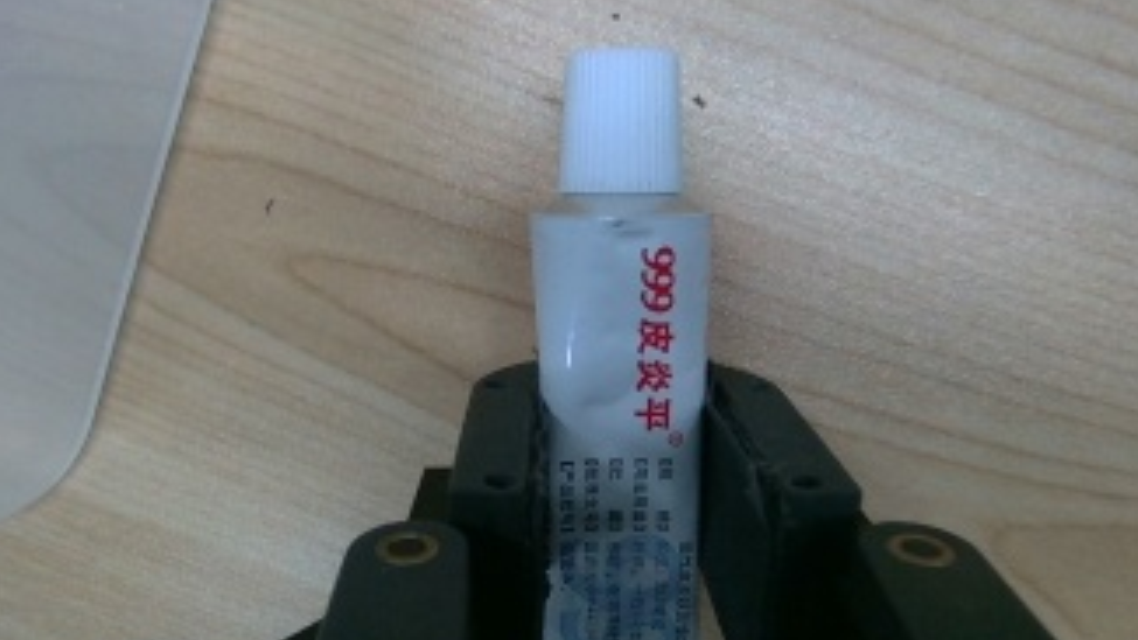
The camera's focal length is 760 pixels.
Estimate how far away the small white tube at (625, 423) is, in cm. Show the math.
Real span ≈ 1.6 cm
Edges: (548, 422), (699, 425)
Apparent span = √((699 − 548)² + (425 − 422)²) = 151 px
Distance from the camera = focal length × real span ÷ apparent span = 760 × 1.6 ÷ 151 = 8.1 cm
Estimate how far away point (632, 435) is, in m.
0.080
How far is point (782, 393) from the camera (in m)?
0.099
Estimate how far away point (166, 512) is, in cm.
11.9
